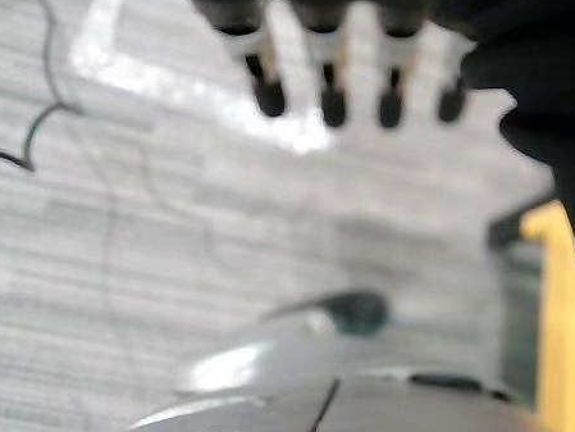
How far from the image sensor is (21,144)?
57.1 cm

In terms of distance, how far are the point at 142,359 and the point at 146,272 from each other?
0.349 ft

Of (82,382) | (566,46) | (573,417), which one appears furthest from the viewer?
(82,382)

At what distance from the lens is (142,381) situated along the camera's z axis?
1.668 feet

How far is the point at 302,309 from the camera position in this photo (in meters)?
0.529

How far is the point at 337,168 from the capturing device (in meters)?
0.580

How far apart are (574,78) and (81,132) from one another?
2.028ft

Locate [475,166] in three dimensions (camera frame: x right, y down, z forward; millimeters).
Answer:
(311, -82, 593)

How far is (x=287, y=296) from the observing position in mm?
533

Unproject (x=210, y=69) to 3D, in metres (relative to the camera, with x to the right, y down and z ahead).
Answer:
(-0.116, -0.226, 0.609)

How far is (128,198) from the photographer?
0.560 metres

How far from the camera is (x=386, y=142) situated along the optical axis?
1.953 ft

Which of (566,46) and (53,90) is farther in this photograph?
(53,90)

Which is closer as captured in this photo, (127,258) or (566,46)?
(566,46)

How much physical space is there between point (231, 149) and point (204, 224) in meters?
0.117

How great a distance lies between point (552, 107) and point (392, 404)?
12.4 centimetres

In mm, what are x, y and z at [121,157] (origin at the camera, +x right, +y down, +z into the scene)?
(-227, -83, 572)

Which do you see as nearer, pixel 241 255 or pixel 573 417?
pixel 573 417

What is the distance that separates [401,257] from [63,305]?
0.444 m

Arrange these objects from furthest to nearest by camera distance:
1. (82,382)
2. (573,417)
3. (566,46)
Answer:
(82,382) > (573,417) > (566,46)

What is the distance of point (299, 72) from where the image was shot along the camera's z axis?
2.022 feet

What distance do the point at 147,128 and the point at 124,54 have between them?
0.126m

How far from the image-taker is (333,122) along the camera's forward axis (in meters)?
0.231
